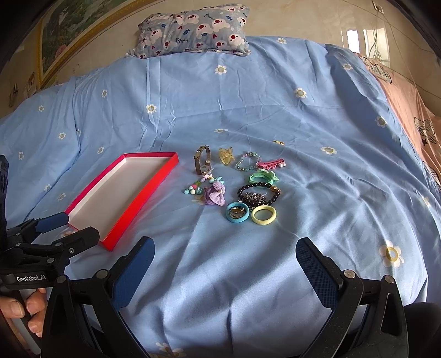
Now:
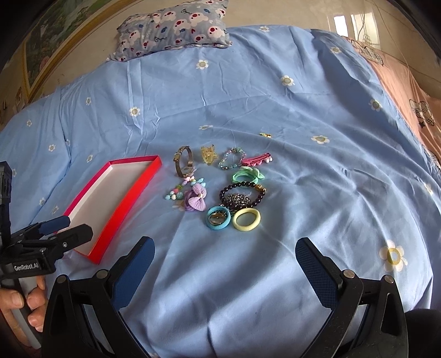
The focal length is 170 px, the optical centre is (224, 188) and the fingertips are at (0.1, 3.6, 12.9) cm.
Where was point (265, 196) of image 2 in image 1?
[279, 196]
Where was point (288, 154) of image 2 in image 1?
[300, 161]
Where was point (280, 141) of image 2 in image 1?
[293, 149]
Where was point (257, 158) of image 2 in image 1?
[272, 162]
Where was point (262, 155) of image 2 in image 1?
[277, 160]
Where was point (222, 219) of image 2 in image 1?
[240, 214]
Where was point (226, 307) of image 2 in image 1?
[248, 290]
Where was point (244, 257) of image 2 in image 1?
[263, 247]
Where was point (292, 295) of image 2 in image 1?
[305, 282]
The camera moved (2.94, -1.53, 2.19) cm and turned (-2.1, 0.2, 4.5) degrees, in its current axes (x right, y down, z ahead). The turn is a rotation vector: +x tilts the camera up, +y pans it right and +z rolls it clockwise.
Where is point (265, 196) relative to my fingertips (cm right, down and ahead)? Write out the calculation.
Same point in image 1: (279, 196)
Lens distortion: too large to triangulate
Estimated depth ≈ 25.0 cm
Right of the camera = (x - centre x) * depth / focal length = (265 - 224) * 25.0 / 170 = 6.0 cm
Down from the camera = (y - centre y) * depth / focal length = (196 - 188) * 25.0 / 170 = 1.2 cm
Offset = (right, down, depth) - fingertips = (6.0, 1.2, 25.0) - (0.1, 3.6, 12.9) = (5.9, -2.4, 12.1) cm
Between the fingers? no
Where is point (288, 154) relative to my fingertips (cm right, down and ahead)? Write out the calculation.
Same point in image 1: (300, 161)
Lens distortion: small
With the camera's turn undone = (300, 161) rotated by (2.1, -0.2, -4.5) degrees = (297, 149)
Shift in x = 297 - 288 = 9 px, too small to triangulate
Estimated depth ≈ 30.2 cm
Right of the camera ≈ 12.1 cm
Down from the camera ≈ -6.5 cm
Offset = (right, down, depth) - fingertips = (12.1, -6.5, 30.2) - (0.1, 3.6, 12.9) = (12.0, -10.1, 17.3) cm
Between the fingers? no
